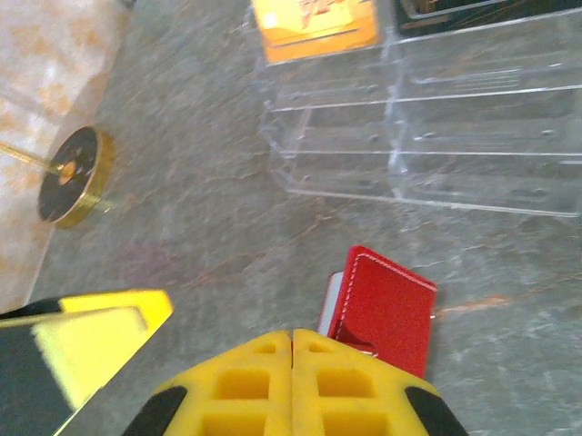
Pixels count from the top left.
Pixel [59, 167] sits 51.0 centimetres from the camera.
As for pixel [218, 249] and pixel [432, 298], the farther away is pixel [218, 249].
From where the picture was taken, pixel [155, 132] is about 45.2 centimetres away.
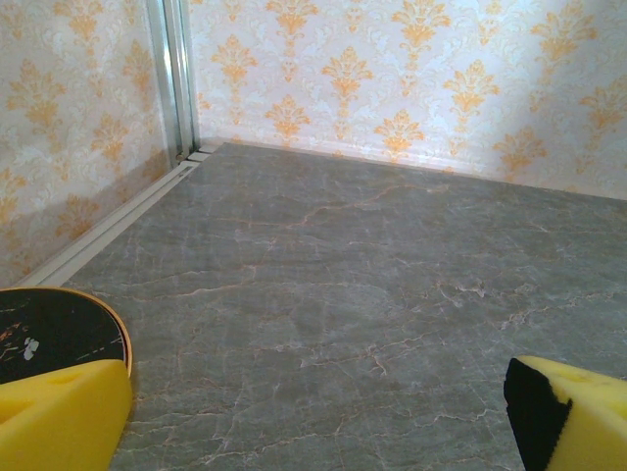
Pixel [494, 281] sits 30.3 centimetres from the camera.
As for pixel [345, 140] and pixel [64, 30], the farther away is pixel [345, 140].
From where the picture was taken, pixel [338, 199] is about 39.9 centimetres away.
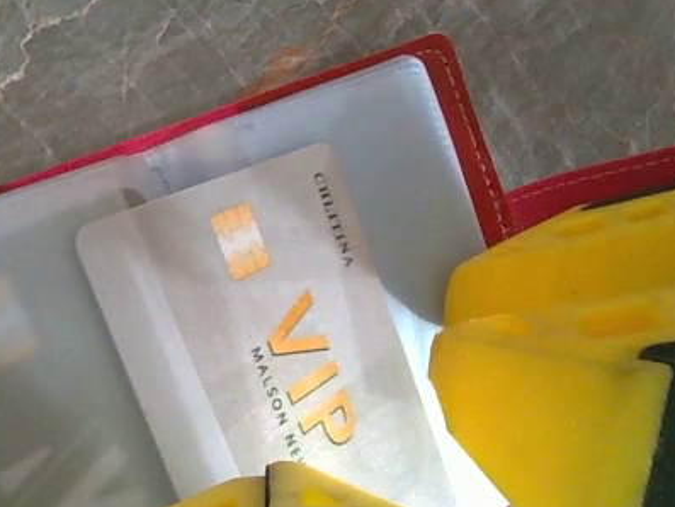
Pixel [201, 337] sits 9.9 centimetres from the camera.
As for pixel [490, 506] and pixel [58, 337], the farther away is pixel [490, 506].
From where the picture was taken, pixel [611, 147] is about 20.5 centimetres away.
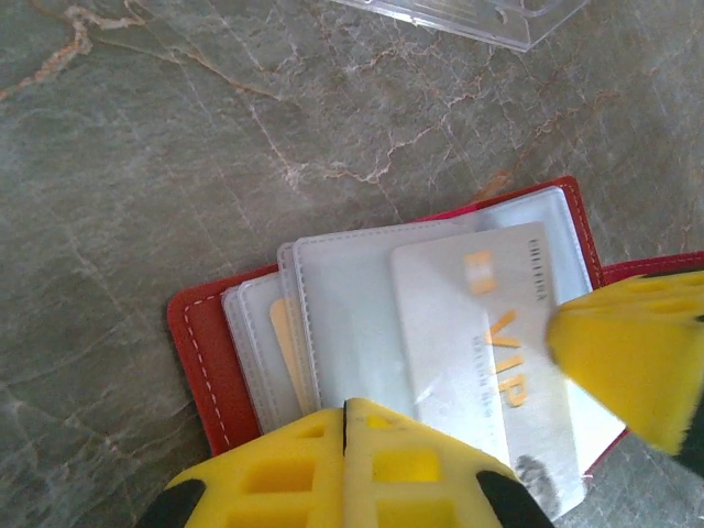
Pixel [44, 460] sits 7.7 centimetres from the camera.
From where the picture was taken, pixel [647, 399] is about 10.5 centimetres away.
